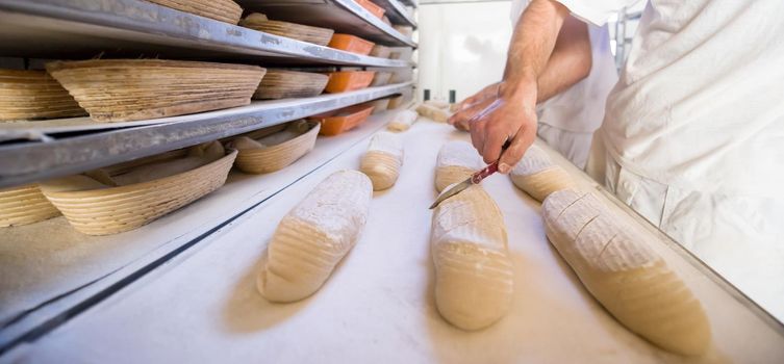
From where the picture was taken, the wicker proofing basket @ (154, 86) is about 63.7 cm away.
